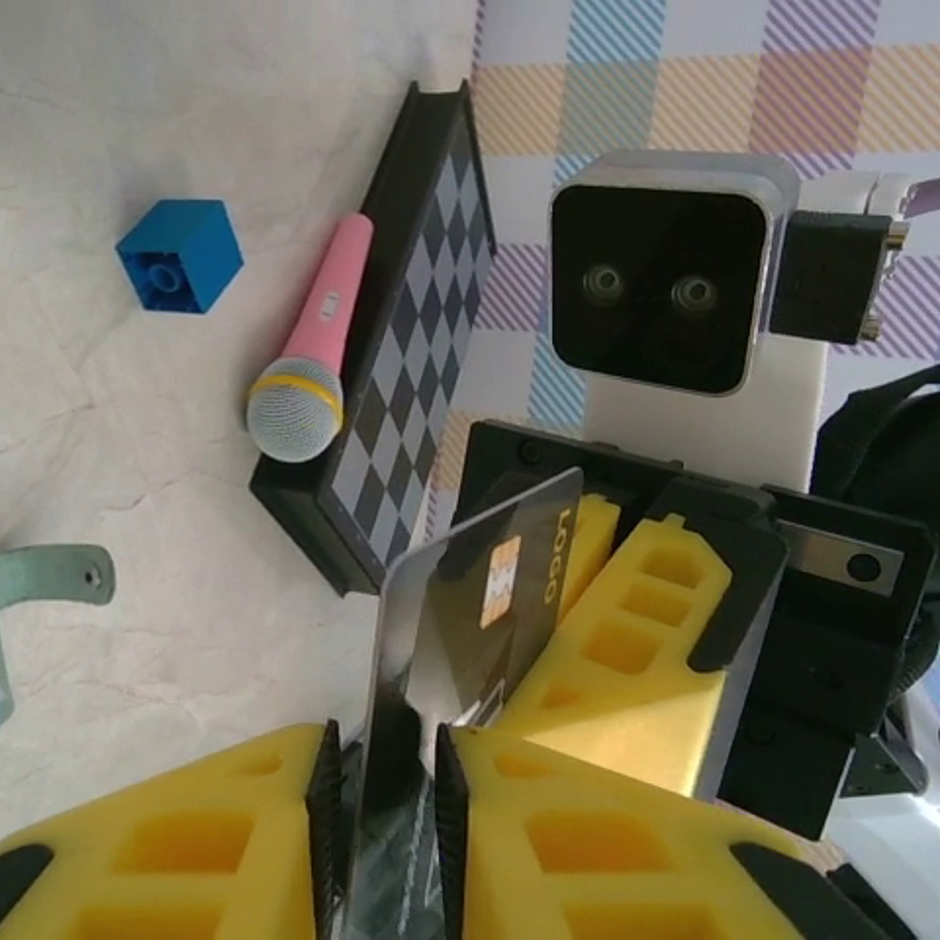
If the goal is to get the blue building block @ (181, 255) farther from the photo's vertical midline, should I tap its right or left side?
right
Rotating the image by a full turn, which half holds the blue building block @ (181, 255), right or left?
left
